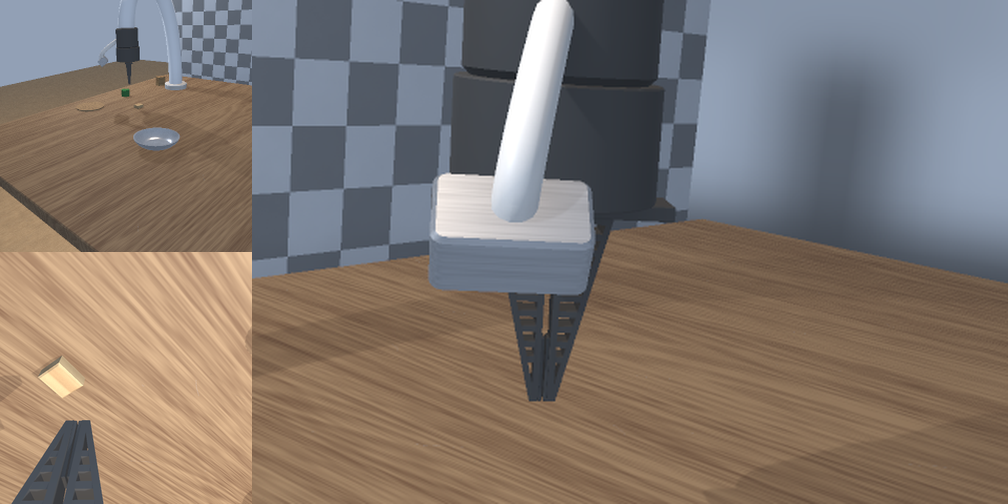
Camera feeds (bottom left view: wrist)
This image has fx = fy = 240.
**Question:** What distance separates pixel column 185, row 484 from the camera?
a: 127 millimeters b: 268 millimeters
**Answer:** b: 268 millimeters

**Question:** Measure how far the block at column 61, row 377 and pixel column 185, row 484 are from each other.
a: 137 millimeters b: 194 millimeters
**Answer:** b: 194 millimeters

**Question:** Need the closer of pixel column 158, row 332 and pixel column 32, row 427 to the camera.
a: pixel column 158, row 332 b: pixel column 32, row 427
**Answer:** a: pixel column 158, row 332

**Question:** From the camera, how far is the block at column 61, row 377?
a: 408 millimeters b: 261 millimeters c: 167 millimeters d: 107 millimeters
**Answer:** c: 167 millimeters

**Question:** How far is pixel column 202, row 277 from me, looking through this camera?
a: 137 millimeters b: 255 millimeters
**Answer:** a: 137 millimeters

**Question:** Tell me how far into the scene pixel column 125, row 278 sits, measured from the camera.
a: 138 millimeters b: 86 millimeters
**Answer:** a: 138 millimeters

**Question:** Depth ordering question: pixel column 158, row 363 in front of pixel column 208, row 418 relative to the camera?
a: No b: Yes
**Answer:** b: Yes

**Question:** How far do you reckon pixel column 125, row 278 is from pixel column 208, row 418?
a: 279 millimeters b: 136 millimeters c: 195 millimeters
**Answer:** b: 136 millimeters

